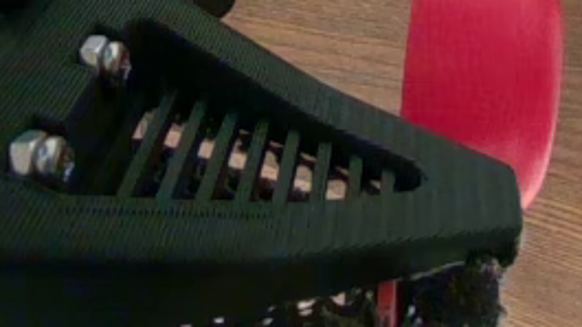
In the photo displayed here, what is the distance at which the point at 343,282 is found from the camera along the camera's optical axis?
0.093 metres

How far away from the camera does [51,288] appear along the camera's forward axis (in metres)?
0.081

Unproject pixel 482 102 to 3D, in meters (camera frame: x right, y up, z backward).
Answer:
(0.031, 0.010, -0.114)

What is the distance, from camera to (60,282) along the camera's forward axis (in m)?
0.080

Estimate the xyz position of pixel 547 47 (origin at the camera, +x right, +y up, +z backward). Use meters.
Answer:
(0.042, 0.019, -0.112)

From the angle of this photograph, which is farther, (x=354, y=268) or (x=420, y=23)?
(x=420, y=23)

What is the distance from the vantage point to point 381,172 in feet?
0.343

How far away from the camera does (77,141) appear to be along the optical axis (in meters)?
0.094

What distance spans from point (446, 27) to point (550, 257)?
0.550 ft

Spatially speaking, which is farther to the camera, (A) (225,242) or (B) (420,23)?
(B) (420,23)

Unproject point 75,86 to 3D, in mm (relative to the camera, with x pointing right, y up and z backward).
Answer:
(-27, 10, -96)

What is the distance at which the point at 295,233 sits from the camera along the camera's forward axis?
9.0 centimetres

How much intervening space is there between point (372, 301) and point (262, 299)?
0.060 ft

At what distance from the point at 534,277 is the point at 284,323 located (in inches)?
6.81

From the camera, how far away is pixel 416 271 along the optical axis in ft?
0.314

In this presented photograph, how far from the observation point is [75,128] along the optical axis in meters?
0.094

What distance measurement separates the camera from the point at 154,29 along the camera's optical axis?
4.22 inches

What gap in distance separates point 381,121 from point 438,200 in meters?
0.016

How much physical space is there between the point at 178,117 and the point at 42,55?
21 mm
